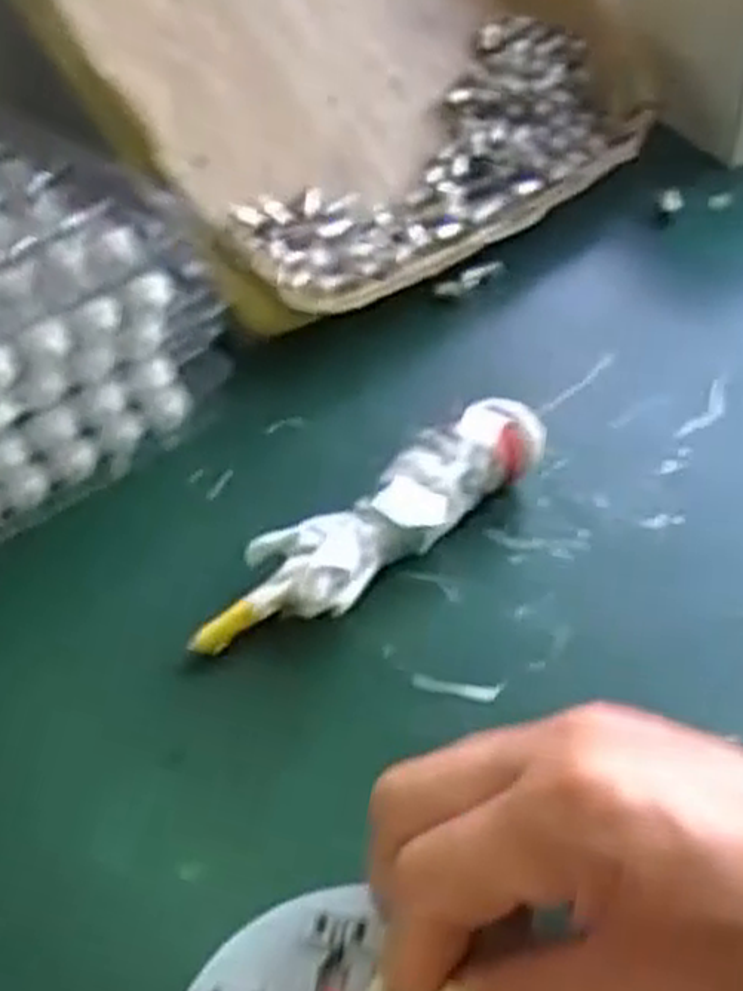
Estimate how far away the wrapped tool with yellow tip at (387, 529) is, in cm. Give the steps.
Edge pixels: (185, 649), (543, 424)
Real span ≈ 15.4 cm
Span in pixels = sqrt((543 - 185)^2 + (649 - 424)^2) = 423 px
Focal length ≈ 1170 px
Depth = focal length * real span / span in pixels = 1170 * 15.4 / 423 = 42.6 cm
